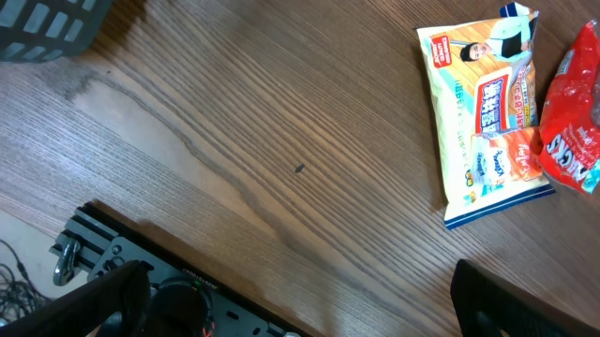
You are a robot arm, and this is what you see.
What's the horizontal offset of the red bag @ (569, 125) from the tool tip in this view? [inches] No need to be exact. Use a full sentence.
The lateral shift required before the jaws line up with the red bag @ (569, 125) is 11in right.
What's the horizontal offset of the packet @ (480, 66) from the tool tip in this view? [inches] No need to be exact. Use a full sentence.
The lateral shift required before the jaws line up with the packet @ (480, 66) is 7in right.
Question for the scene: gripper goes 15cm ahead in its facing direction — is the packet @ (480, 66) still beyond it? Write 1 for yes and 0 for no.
1
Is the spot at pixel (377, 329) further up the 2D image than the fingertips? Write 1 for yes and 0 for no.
0.
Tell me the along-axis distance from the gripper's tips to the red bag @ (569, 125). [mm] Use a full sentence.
Along the tool axis, the red bag @ (569, 125) sits beyond the tool tip by 219mm.
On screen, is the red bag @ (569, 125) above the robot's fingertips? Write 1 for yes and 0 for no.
1.
